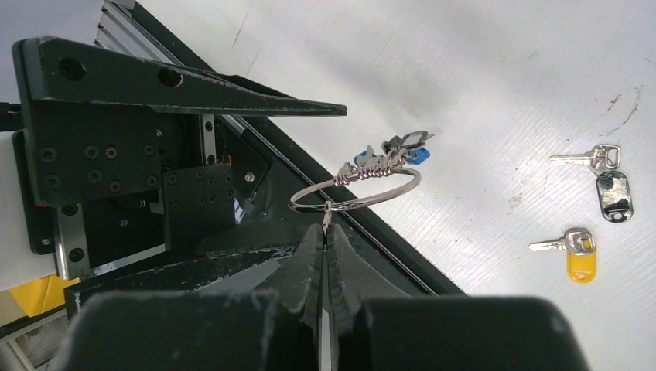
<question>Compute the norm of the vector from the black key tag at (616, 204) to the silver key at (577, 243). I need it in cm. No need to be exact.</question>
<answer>5 cm</answer>
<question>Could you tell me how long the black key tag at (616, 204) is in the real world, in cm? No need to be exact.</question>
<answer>5 cm</answer>
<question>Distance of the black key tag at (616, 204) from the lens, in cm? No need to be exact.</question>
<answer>30 cm</answer>
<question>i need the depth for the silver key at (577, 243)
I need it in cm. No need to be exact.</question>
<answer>32 cm</answer>
